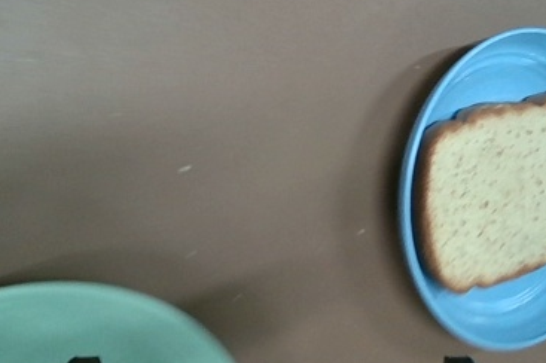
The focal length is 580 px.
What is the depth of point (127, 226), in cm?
26.8
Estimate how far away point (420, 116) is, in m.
0.317
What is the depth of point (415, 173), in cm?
32.8
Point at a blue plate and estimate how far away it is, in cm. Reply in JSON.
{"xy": [516, 314], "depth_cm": 37.2}
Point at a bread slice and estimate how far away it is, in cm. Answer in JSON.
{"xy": [503, 207], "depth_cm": 35.0}
